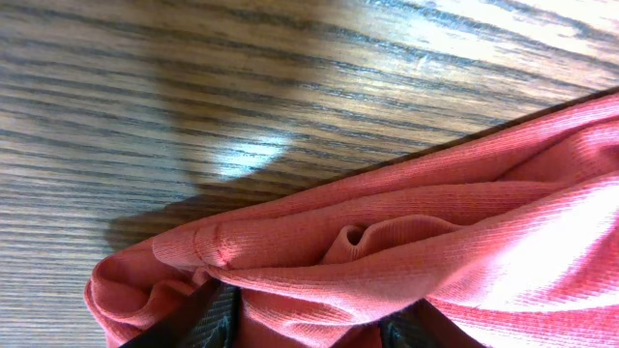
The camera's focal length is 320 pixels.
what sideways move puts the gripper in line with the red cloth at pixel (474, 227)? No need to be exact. 4 centimeters to the right
